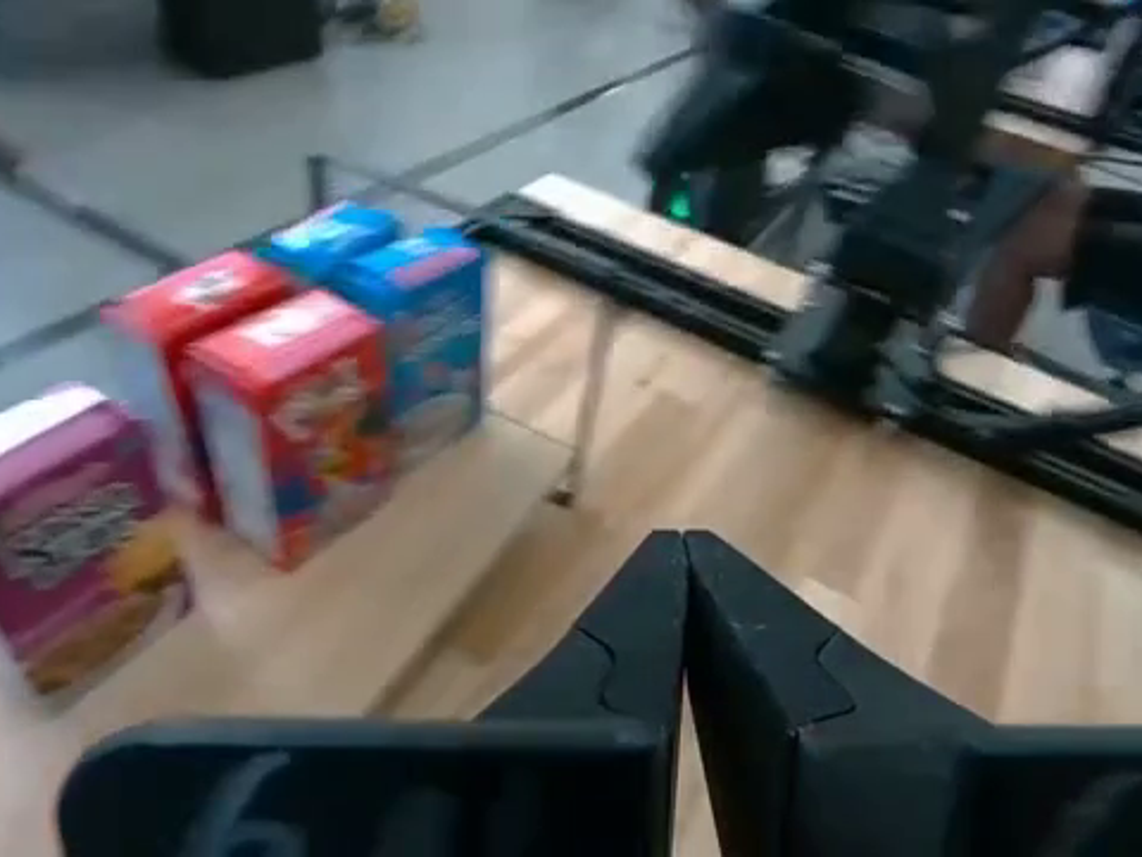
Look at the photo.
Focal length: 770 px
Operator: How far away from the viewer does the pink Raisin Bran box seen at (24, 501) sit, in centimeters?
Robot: 26.1 centimeters
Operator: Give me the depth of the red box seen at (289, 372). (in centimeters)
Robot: 32.2 centimeters
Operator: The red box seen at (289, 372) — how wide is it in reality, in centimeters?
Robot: 8.1 centimeters
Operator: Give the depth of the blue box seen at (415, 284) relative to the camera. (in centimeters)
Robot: 38.0 centimeters
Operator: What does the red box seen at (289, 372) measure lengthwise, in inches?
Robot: 4.6 inches
